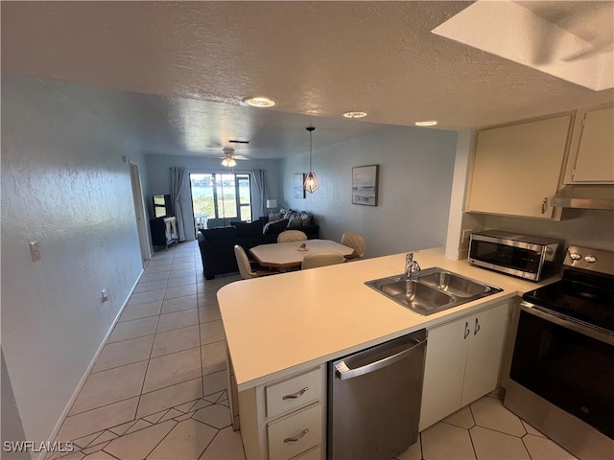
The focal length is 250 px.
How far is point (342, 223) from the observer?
4.98 m

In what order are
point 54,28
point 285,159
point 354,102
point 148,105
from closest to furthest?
1. point 54,28
2. point 354,102
3. point 148,105
4. point 285,159

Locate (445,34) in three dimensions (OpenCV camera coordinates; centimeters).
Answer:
(42, -59, 77)

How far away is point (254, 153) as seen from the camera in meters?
6.61

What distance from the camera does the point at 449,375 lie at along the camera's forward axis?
152 centimetres

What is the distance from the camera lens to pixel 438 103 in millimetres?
1402

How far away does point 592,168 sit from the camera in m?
1.47

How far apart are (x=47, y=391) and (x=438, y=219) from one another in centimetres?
372

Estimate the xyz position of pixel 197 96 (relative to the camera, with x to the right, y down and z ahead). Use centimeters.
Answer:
(-57, -69, 131)

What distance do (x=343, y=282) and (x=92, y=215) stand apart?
8.43 ft

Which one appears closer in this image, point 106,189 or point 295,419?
point 295,419

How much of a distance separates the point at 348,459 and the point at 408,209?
296 centimetres

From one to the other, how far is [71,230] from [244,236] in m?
2.52

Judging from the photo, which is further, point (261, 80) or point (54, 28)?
point (261, 80)

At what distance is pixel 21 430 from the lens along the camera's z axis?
4.36 feet

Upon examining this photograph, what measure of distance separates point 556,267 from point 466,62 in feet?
5.86

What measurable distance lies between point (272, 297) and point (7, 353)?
52.5 inches

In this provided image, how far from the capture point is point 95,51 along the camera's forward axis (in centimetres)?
84

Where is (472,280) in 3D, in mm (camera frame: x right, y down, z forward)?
(1181, 359, 1810)

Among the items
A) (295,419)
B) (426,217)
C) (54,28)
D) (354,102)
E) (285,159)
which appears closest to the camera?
(54,28)

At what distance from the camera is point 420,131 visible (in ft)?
10.6

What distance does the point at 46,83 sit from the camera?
1871mm

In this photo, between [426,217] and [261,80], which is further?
[426,217]
